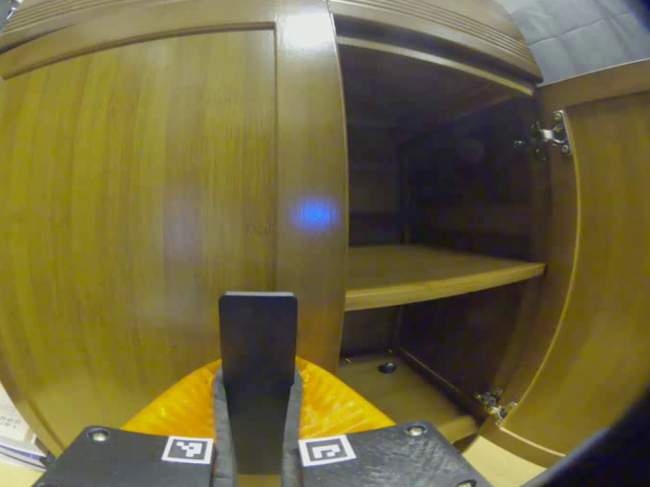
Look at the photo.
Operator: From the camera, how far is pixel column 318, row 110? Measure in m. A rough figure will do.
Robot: It's roughly 0.13 meters from the lens.
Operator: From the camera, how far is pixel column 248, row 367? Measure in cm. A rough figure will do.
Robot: I'd estimate 11 centimeters.
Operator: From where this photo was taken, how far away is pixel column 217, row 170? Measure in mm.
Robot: Its depth is about 136 millimeters.
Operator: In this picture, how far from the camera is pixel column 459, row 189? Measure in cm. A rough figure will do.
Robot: Depth: 45 centimeters.
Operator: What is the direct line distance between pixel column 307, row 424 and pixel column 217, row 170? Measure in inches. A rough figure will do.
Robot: About 5 inches.
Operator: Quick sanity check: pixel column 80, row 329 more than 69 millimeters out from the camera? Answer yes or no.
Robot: Yes
